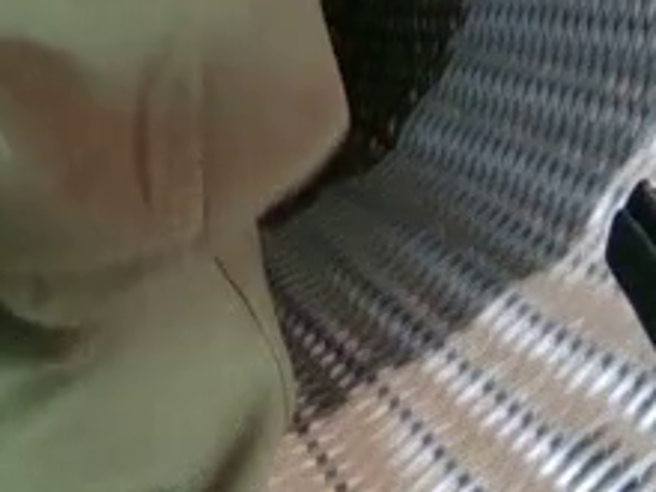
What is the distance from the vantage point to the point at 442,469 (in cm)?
35.5

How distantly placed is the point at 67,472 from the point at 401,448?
0.223m

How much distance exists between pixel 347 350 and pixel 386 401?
0.037 meters

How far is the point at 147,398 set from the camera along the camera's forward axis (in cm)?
16.3

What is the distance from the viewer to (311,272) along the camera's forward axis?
1.541 feet

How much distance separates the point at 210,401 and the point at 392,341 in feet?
0.802

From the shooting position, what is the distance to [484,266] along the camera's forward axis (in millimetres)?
422

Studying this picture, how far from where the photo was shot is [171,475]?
17.0 centimetres

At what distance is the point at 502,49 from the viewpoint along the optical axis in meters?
0.480

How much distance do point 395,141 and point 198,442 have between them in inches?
14.09

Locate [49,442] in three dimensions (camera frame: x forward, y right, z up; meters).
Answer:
(0.155, -0.046, -0.033)

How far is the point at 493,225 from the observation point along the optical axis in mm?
436

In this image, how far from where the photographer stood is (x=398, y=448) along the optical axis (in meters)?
0.368

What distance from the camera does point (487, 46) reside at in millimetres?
487

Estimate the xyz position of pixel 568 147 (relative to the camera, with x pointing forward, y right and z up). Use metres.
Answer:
(0.433, 0.101, 0.042)

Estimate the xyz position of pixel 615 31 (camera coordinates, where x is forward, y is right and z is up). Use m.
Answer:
(0.430, 0.119, 0.090)
